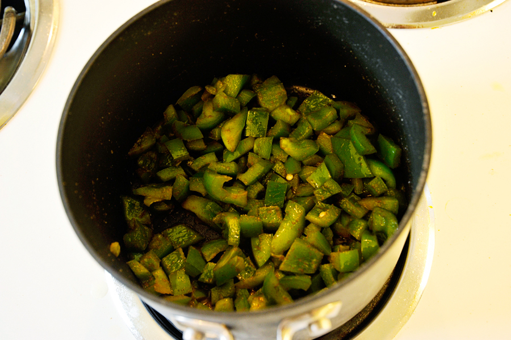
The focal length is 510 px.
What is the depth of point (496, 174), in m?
0.299
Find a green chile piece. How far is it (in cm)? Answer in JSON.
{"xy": [288, 228], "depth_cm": 29.7}
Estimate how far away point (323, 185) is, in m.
0.310
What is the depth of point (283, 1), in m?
0.301
